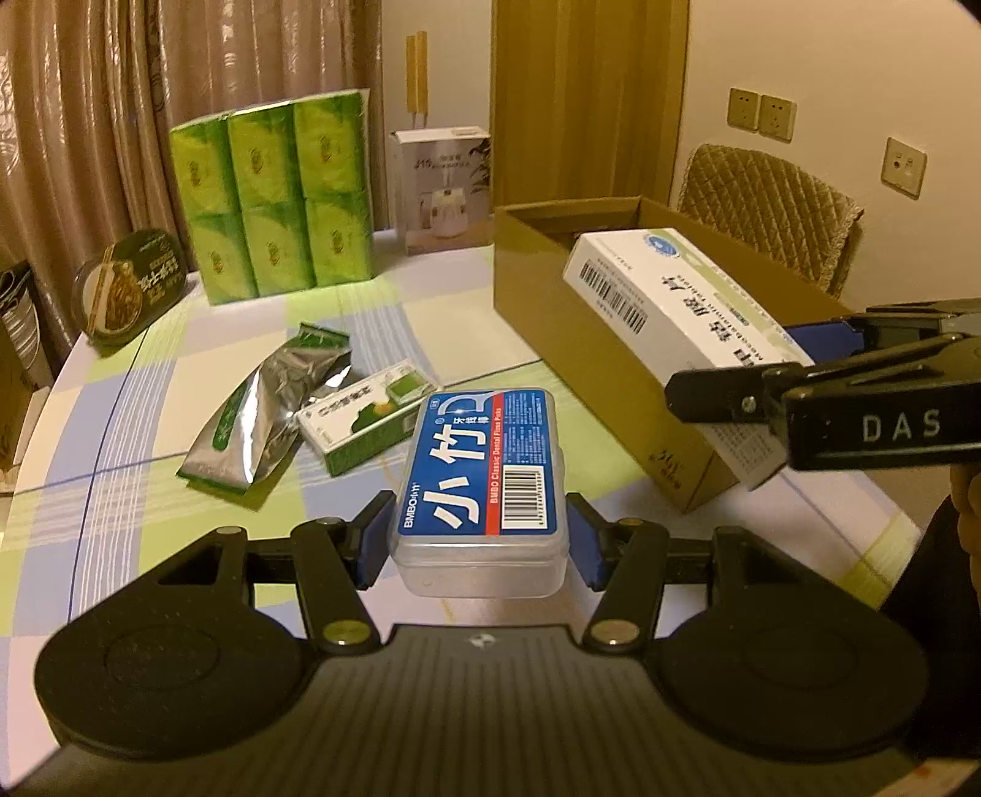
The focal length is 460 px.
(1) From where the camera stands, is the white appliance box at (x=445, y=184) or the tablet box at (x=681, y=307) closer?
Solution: tablet box
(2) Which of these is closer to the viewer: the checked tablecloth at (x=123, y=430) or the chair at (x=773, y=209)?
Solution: checked tablecloth
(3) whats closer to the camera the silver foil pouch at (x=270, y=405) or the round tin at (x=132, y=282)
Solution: silver foil pouch
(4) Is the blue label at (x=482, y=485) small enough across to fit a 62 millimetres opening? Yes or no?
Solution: Yes.
